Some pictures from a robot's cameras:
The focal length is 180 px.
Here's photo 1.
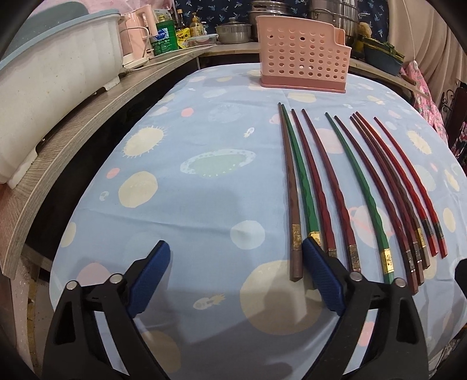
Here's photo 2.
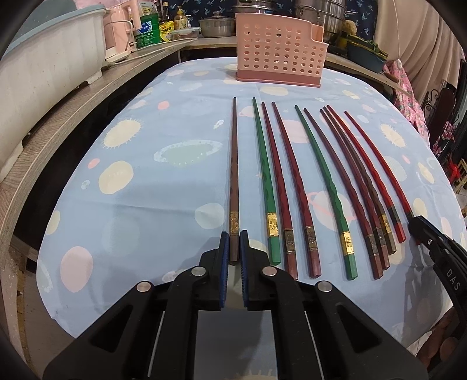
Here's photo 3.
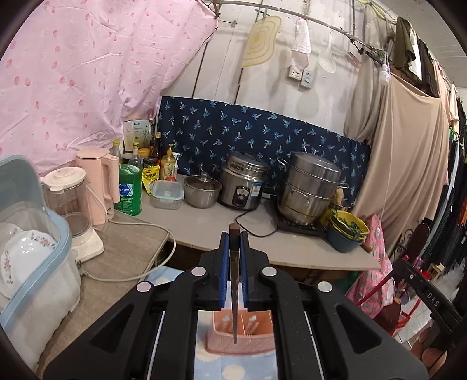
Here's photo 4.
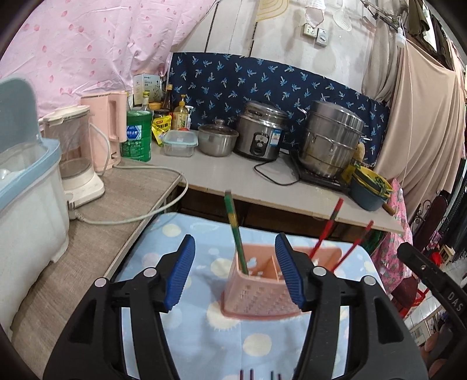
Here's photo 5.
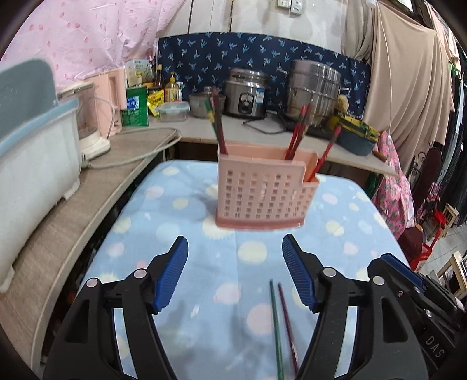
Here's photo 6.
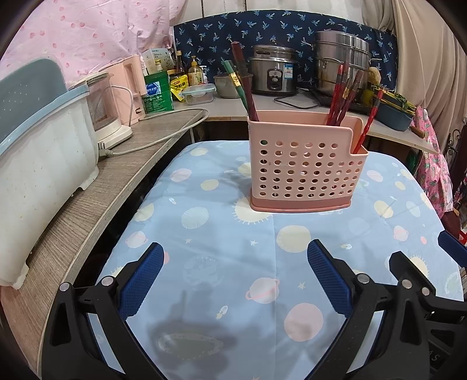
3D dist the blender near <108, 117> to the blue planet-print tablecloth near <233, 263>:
58.2 cm
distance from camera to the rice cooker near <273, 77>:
68.7 cm
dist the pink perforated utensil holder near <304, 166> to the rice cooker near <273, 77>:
66.5 cm
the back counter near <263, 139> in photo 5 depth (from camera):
65.6 cm
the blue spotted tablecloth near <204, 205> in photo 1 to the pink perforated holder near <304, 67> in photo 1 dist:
30.4 cm
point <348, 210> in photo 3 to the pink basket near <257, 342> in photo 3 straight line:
106.4 cm
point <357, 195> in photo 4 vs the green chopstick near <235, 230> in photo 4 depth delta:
47.4 cm
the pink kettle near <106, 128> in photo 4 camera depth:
40.5 cm
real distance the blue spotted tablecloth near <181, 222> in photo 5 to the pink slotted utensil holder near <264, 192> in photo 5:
16.9 cm
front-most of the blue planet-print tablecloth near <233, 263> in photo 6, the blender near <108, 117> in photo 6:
The blue planet-print tablecloth
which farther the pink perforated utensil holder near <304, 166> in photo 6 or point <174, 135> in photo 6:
Point <174, 135> in photo 6
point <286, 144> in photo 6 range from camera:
21.1 cm
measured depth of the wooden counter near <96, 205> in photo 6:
23.2 cm
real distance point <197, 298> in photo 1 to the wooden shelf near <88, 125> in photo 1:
22.8 cm
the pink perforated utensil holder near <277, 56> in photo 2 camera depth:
26.4 cm
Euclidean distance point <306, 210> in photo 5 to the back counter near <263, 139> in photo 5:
39.7 cm
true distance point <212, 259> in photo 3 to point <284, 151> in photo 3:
105.2 cm
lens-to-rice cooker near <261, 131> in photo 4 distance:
75.5 cm
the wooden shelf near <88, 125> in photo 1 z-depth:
15.9 cm
